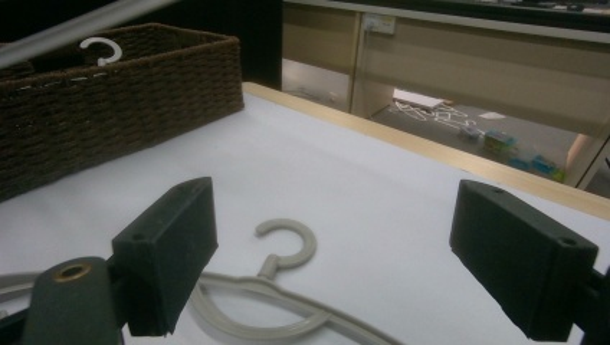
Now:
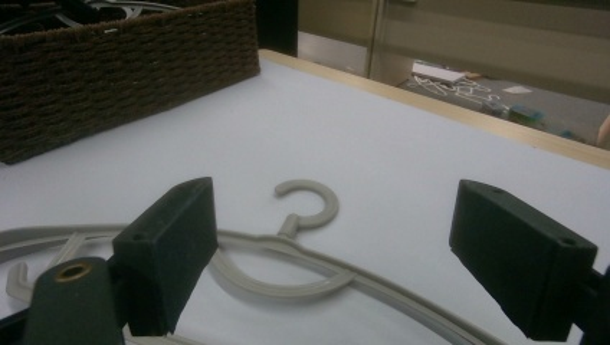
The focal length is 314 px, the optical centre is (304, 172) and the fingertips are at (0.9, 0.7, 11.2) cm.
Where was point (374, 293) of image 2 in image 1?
[348, 333]
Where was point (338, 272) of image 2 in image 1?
[315, 312]
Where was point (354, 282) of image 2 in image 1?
[329, 322]
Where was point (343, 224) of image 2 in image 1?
[321, 264]
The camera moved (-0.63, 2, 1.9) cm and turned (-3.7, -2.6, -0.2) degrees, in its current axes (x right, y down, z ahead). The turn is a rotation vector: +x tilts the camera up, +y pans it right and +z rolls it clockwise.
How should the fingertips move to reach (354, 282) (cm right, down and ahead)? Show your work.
In image 1: (329, 322)
Lens distortion: small
Without the rotation = (329, 322) rotated by (3.7, 2.6, 0.2) degrees = (342, 299)
Parallax in y = 299 - 282 = 17 px
Pixels from centre = 299 - 172 = 127 px
Depth = (focal length * move down - pixels from centre * move ahead) / parallax = (314 * 2 - 127 * 1.9) / 17 = (628 - 241.3) / 17 = 386.7 / 17 = 22.7 cm
Right of the camera = (x - centre x) * depth / focal length = (354 - 304) * 22.7 / 314 = 3.6 cm
Down from the camera = (y - centre y) * depth / focal length = (282 - 172) * 22.7 / 314 = 8.0 cm
From the fingertips = (right, down, depth) - fingertips = (3.6, 8.0, 22.7) - (0.9, 0.7, 11.2) = (2.7, 7.3, 11.5) cm
Would closing now pinch that exact spot? no
